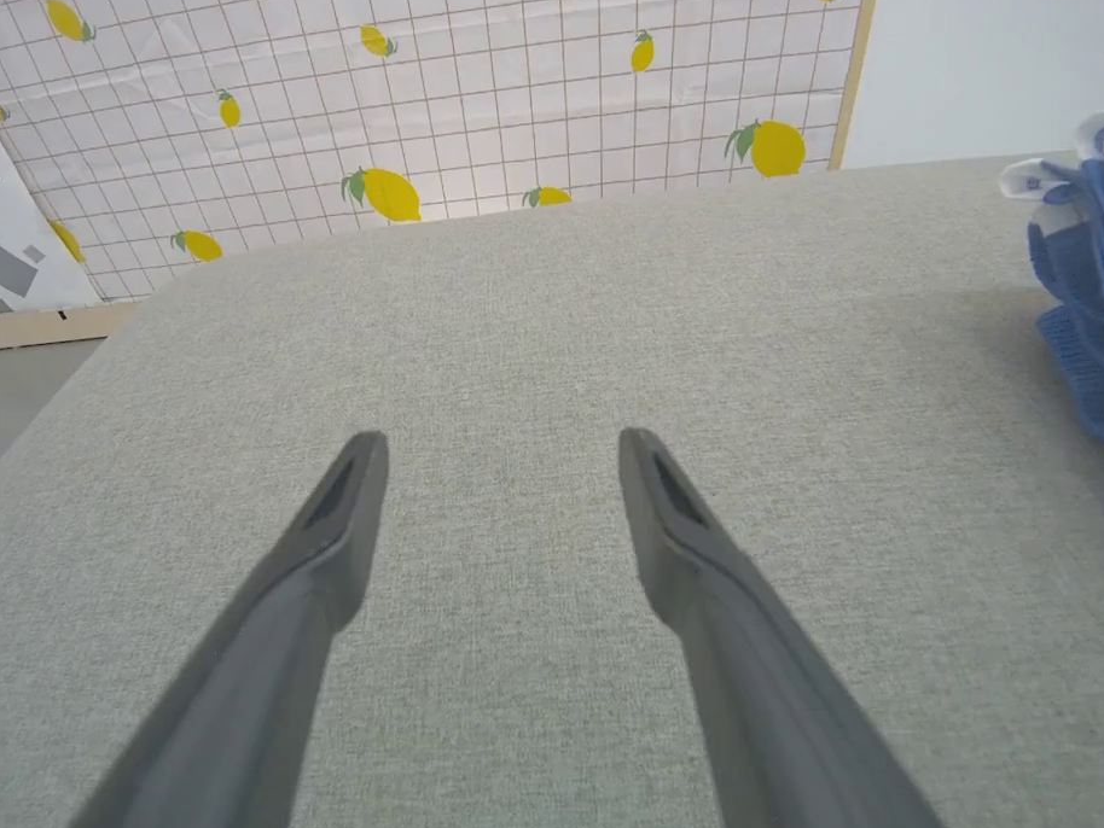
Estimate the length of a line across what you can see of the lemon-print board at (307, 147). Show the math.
Real size ≈ 127.1 cm
Endpoints: (6, 147), (835, 147)
Size in pixels = 835 − 6 = 829 px
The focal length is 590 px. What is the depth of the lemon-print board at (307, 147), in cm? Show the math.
Distance from the camera = focal length × real size ÷ size in pixels = 590 × 127.1 ÷ 829 = 90.5 cm
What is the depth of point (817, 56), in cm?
78.9
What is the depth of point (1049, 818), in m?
0.135
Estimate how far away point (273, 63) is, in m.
0.816
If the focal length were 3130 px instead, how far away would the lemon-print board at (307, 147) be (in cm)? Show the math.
Distance from the camera = focal length × real size ÷ size in pixels = 3130 × 127.1 ÷ 829 = 479.9 cm
